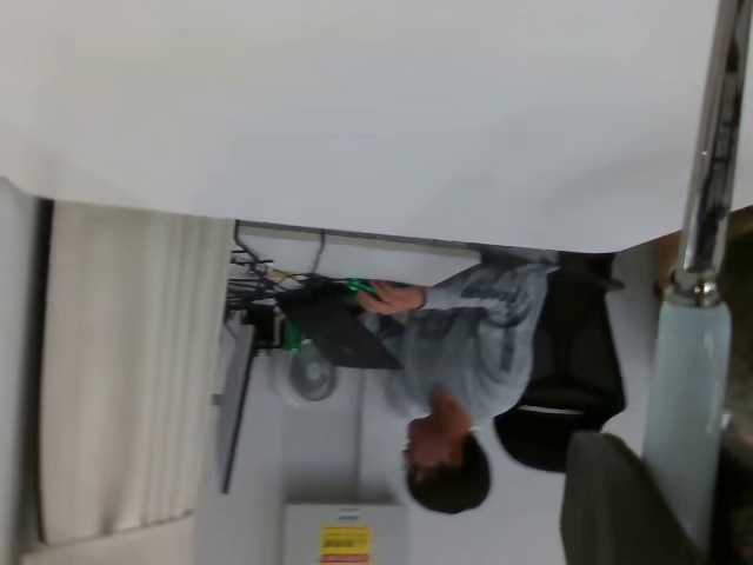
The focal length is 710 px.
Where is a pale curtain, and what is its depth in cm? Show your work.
Pixel: (119, 366)
Endpoints: (43, 372), (213, 387)
Apparent span = √((213 − 43)² + (387 − 372)²) = 171 px
True span ≈ 18.3 cm
Depth = focal length × true span / apparent span = 710 × 18.3 / 171 = 76.0 cm
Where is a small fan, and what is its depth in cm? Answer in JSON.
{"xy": [308, 379], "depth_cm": 291.8}
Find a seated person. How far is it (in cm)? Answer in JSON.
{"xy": [471, 366], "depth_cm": 186.2}
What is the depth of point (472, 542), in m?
2.969
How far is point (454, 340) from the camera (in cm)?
189.7
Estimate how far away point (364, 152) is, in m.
0.503
